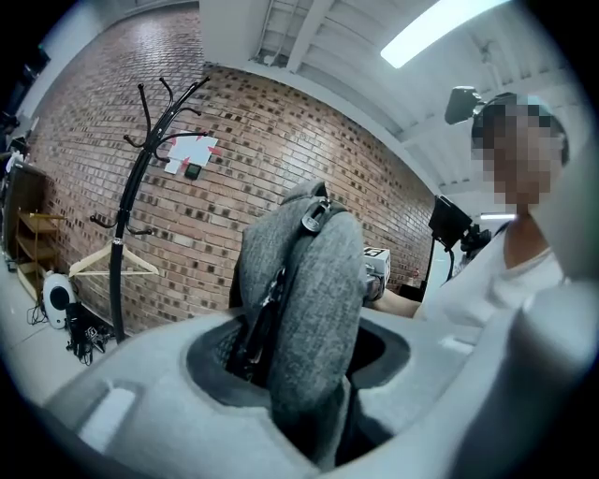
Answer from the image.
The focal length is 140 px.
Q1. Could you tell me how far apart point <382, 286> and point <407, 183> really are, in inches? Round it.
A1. Approx. 66 in

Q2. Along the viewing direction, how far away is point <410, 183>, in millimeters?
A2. Approx. 1374 mm

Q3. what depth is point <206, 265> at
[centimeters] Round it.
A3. Approx. 74 cm

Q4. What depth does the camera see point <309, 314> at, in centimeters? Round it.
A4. Approx. 7 cm

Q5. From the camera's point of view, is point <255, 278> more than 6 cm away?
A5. Yes

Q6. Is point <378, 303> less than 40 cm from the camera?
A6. Yes

